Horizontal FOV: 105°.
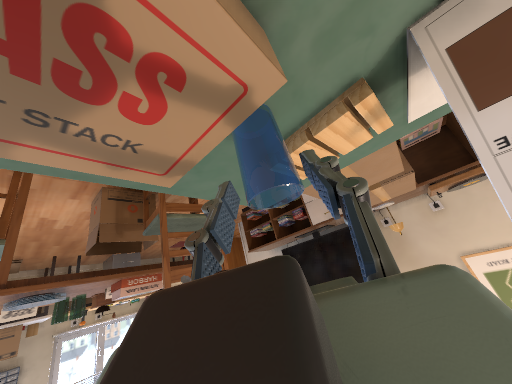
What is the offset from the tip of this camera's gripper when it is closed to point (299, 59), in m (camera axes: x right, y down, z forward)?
(0.029, -0.119, 0.009)

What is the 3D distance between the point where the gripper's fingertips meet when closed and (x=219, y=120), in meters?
0.068

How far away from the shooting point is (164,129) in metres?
0.140

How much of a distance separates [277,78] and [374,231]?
0.348 ft

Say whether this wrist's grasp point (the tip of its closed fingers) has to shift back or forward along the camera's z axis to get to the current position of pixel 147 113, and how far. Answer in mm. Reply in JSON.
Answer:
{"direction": "back", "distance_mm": 47}

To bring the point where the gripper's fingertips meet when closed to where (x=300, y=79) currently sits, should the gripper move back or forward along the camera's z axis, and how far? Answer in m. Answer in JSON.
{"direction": "forward", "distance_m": 0.029}

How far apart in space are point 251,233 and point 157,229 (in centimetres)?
146.3

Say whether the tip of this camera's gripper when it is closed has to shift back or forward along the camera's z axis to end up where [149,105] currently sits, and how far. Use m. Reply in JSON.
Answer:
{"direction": "back", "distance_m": 0.052}

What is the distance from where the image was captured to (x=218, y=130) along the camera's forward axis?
0.504ft

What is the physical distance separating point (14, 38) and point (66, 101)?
3.0cm

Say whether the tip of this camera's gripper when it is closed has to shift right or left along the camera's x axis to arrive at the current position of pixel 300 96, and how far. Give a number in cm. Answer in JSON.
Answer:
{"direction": "right", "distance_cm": 3.9}

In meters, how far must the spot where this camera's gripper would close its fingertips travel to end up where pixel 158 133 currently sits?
0.096

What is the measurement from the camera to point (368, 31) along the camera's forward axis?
0.570 ft

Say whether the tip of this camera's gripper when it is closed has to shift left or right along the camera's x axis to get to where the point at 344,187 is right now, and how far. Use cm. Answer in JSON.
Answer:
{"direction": "right", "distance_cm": 3.6}

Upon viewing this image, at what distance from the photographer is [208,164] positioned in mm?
295

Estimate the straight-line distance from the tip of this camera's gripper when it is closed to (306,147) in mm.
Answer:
129

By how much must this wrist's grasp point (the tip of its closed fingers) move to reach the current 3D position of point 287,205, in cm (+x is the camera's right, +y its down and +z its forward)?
(40.8, 18.4, 242.5)

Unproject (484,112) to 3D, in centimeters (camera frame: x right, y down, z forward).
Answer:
(20.2, -7.0, 17.2)

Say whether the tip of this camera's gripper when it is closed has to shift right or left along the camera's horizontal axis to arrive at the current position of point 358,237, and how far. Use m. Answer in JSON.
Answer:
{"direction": "right", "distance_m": 0.029}

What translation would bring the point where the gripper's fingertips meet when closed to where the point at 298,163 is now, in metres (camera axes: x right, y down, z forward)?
(0.056, -0.041, 0.136)
